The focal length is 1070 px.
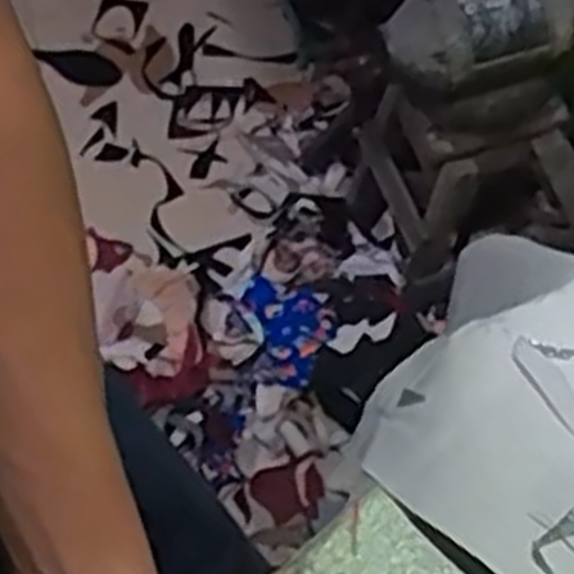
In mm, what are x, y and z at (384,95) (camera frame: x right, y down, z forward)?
(139, -272, 1504)

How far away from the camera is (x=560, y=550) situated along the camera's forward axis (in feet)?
1.84

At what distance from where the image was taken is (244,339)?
1.56 m

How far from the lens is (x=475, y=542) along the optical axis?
0.57m

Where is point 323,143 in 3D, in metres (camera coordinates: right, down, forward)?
(0.061, -0.238, 1.758)

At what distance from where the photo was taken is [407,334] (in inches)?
61.11

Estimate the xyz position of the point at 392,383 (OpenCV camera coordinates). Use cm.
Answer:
(6.6, 6.0, 67.4)

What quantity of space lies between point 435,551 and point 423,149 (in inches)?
33.36

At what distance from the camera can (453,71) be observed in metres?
1.16

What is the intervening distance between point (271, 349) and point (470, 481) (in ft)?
3.13

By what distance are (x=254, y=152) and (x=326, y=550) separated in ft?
4.03

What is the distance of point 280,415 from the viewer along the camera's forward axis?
57.64 inches

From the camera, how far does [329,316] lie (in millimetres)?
1576

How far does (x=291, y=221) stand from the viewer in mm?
1675

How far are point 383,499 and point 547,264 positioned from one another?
27.0 cm

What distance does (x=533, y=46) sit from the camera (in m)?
1.18
